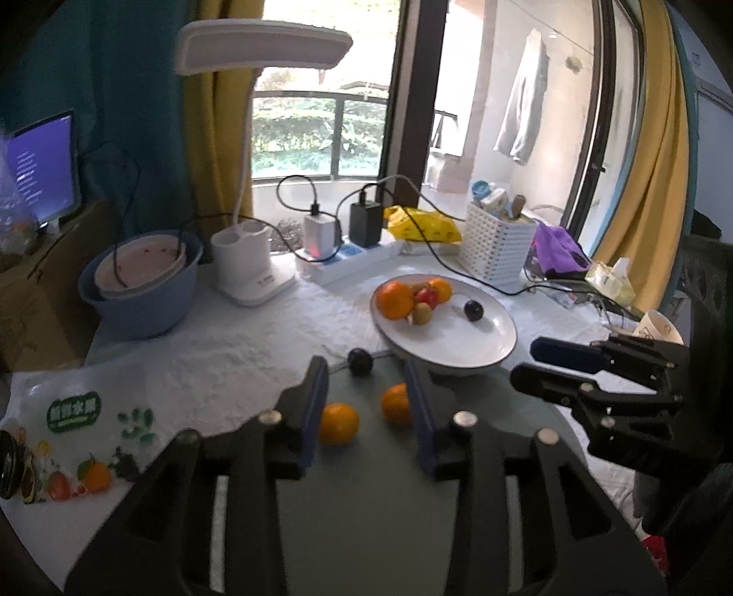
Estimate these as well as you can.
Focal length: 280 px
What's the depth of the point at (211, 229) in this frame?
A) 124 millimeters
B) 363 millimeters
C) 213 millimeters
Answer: B
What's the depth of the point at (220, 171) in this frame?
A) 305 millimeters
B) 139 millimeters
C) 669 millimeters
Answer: A
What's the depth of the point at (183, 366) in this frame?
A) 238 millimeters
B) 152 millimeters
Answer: A
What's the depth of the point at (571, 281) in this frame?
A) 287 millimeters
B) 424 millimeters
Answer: B
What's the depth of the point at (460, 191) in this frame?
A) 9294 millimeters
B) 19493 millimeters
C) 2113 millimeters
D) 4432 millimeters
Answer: C
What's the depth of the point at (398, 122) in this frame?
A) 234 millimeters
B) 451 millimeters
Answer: B
